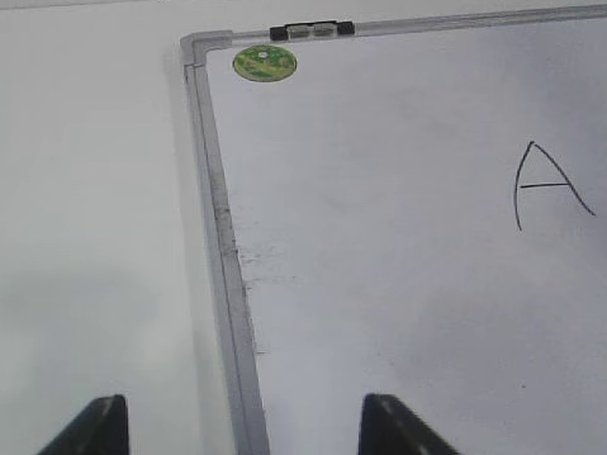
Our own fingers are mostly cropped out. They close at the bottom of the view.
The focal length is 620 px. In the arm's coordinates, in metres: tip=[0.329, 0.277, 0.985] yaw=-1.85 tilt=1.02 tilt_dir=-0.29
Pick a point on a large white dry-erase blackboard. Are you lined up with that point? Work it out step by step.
Large white dry-erase blackboard: pixel (425, 195)
Going straight down, the gripper lands: below the picture
Gap right in the picture ≈ 0.133 m
Gap up in the picture ≈ 0.258 m
Picture right, in the arm's axes = (cos(yaw), sin(yaw)) = (cos(-1.85), sin(-1.85)) = (-0.276, -0.961)
Picture up, in the arm's axes = (-sin(yaw), cos(yaw)) = (0.961, -0.276)
Move = gap right × picture right + gap up × picture up = 0.133 × (-0.276, -0.961) + 0.258 × (0.961, -0.276) = (0.211, -0.199) m
New position = tip + move = (0.329, 0.277) + (0.211, -0.199) = (0.540, 0.078) m
Distance to move = √(0.211² + (-0.199)²) = 0.290 m
Lined up (within 0.02 m)? 0.290 ≥ 0.02, so no
